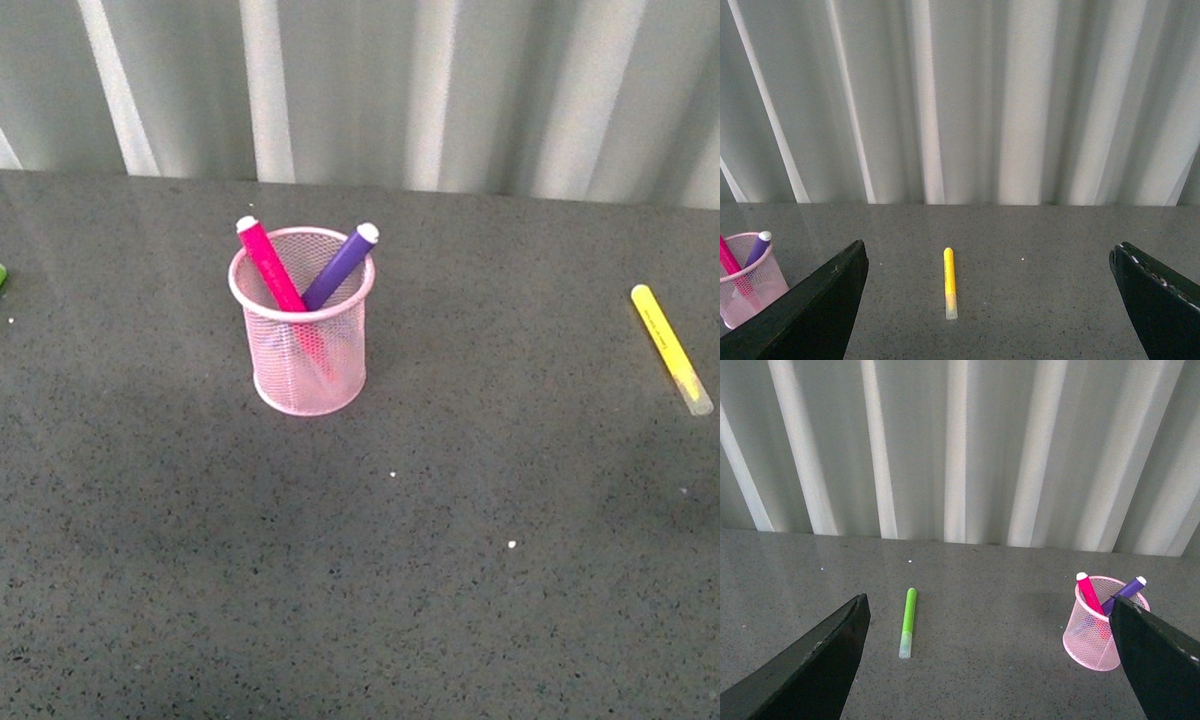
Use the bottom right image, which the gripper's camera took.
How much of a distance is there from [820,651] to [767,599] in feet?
1.699

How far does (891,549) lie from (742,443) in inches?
13.69

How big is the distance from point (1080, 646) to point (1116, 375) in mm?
460

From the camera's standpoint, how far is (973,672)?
1.289 ft

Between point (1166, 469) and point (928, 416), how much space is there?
0.487m

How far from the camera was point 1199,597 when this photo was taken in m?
0.553

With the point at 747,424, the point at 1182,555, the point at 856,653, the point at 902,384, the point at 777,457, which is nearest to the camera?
the point at 856,653

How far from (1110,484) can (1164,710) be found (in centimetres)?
59.9

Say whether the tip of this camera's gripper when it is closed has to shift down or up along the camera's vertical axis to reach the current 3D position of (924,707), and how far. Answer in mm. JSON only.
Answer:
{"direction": "down", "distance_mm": 170}

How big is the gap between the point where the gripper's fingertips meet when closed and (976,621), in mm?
385

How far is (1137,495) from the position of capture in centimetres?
63.0

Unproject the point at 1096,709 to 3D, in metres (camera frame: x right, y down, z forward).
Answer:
(0.164, 0.198, 0.357)

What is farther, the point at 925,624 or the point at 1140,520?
the point at 1140,520

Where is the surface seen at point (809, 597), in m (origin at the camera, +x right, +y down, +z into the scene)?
(-0.257, 0.089, 0.506)

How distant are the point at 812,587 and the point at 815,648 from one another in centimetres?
51.0

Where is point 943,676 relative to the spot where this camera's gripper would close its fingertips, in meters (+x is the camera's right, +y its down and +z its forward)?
(-0.031, 0.149, 0.285)

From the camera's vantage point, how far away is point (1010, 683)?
0.383m

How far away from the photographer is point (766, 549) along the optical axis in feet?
2.048

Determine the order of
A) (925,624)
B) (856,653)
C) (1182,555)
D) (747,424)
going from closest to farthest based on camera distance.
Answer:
(856,653)
(925,624)
(747,424)
(1182,555)

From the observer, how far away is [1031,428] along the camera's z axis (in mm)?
545

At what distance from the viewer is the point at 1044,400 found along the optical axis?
51.1 cm

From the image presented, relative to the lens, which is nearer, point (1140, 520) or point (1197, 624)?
point (1197, 624)

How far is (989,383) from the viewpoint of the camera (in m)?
0.510

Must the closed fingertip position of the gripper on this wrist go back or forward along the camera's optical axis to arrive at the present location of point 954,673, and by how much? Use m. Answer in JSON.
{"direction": "forward", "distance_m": 0.289}

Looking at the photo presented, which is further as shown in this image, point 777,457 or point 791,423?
point 777,457

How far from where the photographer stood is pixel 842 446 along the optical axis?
0.609 metres

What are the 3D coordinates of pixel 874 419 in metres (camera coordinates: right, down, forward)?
(-0.153, -0.222, 0.530)
